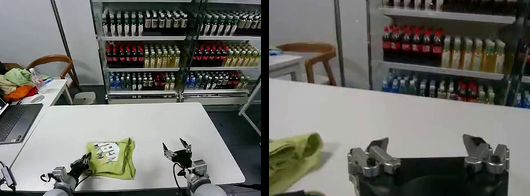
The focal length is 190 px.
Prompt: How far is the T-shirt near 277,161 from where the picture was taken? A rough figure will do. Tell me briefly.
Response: About 33 cm.

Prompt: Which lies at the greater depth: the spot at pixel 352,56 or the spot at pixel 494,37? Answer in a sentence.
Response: The spot at pixel 352,56 is more distant.

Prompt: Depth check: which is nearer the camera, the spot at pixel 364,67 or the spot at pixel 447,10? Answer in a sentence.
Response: The spot at pixel 447,10 is closer to the camera.

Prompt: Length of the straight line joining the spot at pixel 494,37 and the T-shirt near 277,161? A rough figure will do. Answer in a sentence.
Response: They're about 158 cm apart.

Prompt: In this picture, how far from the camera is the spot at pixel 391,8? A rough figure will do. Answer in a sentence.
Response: It's about 128 cm away.

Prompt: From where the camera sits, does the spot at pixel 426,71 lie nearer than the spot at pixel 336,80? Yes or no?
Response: yes

